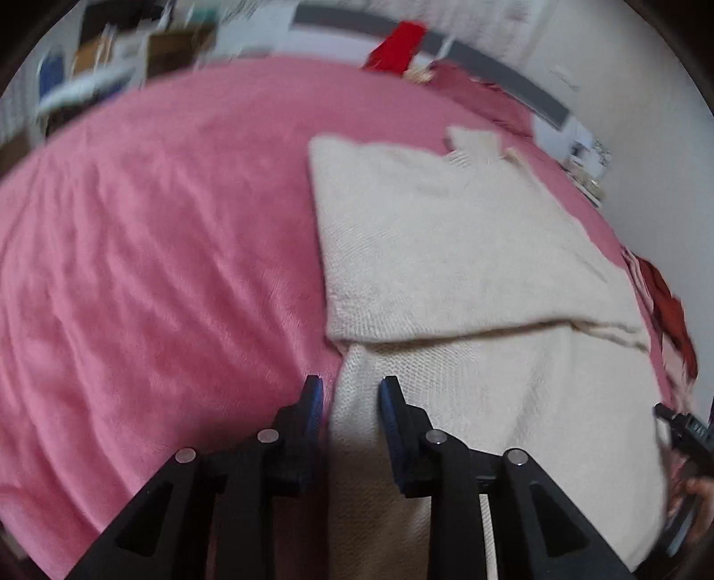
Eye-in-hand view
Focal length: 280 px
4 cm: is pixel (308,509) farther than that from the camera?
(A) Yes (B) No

A

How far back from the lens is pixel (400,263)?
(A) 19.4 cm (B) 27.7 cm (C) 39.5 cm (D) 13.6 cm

D

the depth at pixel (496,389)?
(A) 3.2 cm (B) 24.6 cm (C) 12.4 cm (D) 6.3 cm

C

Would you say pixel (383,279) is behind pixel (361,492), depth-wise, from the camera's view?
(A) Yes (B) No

A

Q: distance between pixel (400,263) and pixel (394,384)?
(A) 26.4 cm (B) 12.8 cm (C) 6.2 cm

C

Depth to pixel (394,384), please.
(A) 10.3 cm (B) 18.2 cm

A

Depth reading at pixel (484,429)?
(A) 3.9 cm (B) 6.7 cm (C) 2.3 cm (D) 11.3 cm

D

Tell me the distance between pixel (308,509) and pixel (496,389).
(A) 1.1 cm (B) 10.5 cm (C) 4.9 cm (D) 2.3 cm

B

